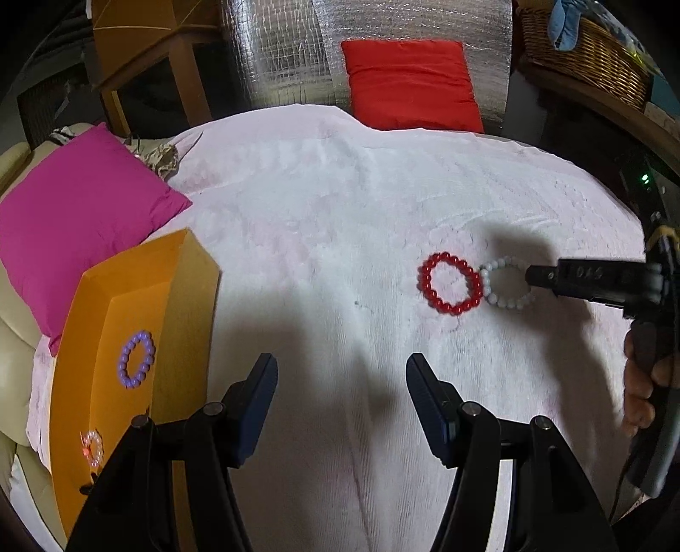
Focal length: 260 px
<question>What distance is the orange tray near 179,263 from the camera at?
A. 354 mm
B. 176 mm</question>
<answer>B</answer>
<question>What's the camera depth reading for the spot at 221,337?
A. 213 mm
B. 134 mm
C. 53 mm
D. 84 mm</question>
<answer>A</answer>
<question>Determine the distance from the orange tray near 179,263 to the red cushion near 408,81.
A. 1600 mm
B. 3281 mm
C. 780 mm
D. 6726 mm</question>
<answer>C</answer>
